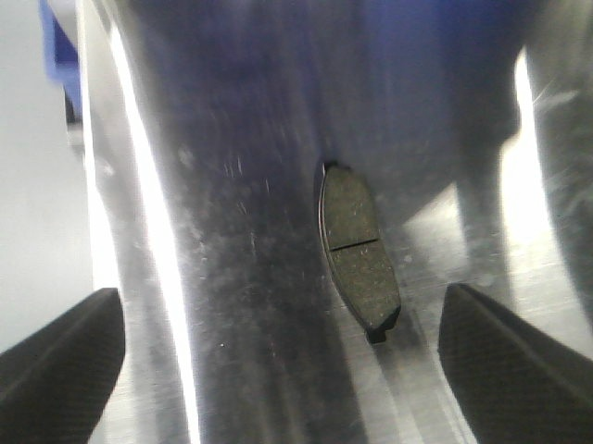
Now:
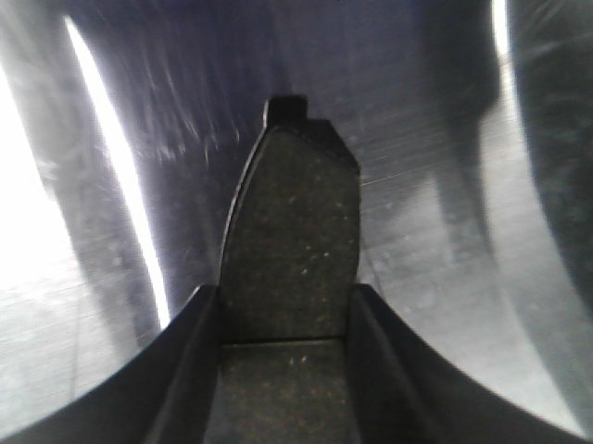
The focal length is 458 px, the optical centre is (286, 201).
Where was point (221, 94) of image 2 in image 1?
[320, 111]
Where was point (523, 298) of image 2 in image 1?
[576, 286]
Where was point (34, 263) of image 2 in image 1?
[168, 225]
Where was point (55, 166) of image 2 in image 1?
[191, 155]
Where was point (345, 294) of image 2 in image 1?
on the gripper
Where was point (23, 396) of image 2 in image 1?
[148, 329]
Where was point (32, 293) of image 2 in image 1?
[165, 248]
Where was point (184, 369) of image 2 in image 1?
on the gripper
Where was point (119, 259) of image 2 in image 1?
[233, 227]
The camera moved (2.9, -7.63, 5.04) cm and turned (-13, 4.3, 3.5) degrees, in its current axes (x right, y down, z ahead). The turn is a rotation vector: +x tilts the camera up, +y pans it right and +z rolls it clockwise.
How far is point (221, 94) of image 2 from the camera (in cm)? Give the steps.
In image 1: (320, 111)
Lens distortion: small
Without the rotation = (320, 111) rotated by (13, -4.3, -3.5) degrees = (277, -5)
Shift in y = -5 - 94 = -99 px
Pixels from centre = -5 - 201 = -206 px
Depth = (focal length * move down - pixels from centre * move ahead) / shift = (458 * (-7.63) - (-206) * 5.04) / (-99) = (-3494.54 - (-1038.24)) / (-99) = -2456.3 / (-99) = 24.8 cm
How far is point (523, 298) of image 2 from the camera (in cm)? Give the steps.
In image 1: (576, 286)
Lens distortion: small
Without the rotation = (576, 286) rotated by (13, -4.3, -3.5) degrees = (528, 164)
Shift in y = 164 - 298 = -134 px
Pixels from centre = 164 - 201 = -37 px
Depth = (focal length * move down - pixels from centre * move ahead) / shift = (458 * (-7.63) - (-37) * 5.04) / (-134) = (-3494.54 - (-186.48)) / (-134) = -3308.06 / (-134) = 24.7 cm
